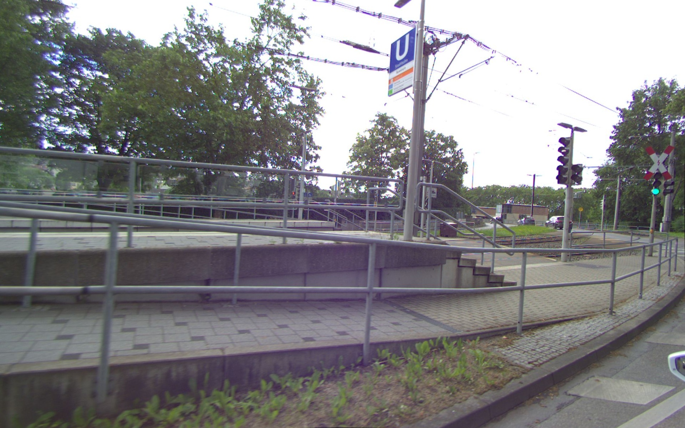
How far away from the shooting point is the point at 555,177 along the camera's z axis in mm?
11056

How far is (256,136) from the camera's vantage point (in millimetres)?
20660

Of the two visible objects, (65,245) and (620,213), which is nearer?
(65,245)

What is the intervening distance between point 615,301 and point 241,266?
6.00 m

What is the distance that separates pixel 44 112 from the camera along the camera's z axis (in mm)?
26490

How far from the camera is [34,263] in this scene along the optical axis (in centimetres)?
319

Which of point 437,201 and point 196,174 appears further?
point 437,201

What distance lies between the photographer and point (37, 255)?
125 inches

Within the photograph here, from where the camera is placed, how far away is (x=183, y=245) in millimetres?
3987

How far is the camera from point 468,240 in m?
17.1

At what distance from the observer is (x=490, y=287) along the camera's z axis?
6.43 metres

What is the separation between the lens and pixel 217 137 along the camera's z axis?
19.3 metres

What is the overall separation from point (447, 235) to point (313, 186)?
708 inches

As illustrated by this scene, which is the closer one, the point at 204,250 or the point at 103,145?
the point at 204,250

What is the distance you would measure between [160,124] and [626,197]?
6321cm

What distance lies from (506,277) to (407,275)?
3.37m

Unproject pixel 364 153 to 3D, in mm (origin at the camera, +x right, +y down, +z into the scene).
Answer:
(2034, -6400, 36814)

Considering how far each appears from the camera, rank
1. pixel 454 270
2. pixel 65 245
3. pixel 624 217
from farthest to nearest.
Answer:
1. pixel 624 217
2. pixel 454 270
3. pixel 65 245

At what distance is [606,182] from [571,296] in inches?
2671

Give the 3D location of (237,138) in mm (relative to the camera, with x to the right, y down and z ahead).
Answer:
(-6083, -4234, 19785)

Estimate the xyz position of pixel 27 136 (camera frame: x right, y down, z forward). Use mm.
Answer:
(-23250, -5640, 25714)

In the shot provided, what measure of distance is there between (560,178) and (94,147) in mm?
40674

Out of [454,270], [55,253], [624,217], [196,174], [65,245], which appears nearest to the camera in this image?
[55,253]
